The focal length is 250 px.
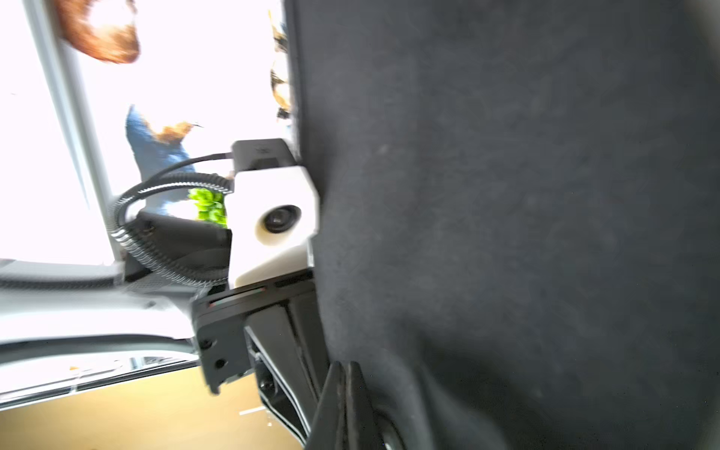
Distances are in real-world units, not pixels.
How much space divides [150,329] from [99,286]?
0.167 ft

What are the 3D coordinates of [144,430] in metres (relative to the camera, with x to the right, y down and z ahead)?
(-0.681, 0.628, 0.835)

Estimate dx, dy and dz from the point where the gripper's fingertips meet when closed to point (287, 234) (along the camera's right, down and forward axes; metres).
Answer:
(-0.028, -0.048, 0.016)

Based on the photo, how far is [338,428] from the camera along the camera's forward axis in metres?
0.06

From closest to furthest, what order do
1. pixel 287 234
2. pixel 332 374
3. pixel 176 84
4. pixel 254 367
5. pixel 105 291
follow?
pixel 332 374 → pixel 287 234 → pixel 254 367 → pixel 105 291 → pixel 176 84

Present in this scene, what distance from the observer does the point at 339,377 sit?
0.264 ft

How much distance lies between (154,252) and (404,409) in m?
0.17

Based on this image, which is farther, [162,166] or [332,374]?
[162,166]

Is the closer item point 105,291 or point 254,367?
point 254,367

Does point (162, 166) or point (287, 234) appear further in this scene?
point (162, 166)

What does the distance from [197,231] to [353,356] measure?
0.488 feet

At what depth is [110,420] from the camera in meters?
0.79

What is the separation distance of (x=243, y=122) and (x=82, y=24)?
29.4cm

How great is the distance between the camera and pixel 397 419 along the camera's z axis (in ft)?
0.29

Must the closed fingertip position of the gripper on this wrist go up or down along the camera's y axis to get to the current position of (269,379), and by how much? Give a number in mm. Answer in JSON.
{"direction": "down", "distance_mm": 23}

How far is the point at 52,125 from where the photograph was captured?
46.2 centimetres

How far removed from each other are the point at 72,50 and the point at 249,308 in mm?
656

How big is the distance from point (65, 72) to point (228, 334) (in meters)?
0.65

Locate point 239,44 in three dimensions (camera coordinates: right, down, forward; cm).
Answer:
(-23.2, -36.5, 53.5)

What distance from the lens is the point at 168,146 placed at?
54.5 cm

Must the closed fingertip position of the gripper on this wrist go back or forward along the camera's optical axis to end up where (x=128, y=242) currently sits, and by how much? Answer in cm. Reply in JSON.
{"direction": "forward", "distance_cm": 6.0}

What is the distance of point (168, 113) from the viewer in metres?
0.53

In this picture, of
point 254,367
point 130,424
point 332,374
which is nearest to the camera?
point 332,374

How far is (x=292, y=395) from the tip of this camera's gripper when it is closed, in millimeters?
31

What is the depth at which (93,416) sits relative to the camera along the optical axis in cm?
76.4

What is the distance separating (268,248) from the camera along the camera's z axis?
114 mm

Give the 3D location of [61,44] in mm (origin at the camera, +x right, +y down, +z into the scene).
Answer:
(-518, -309, 453)
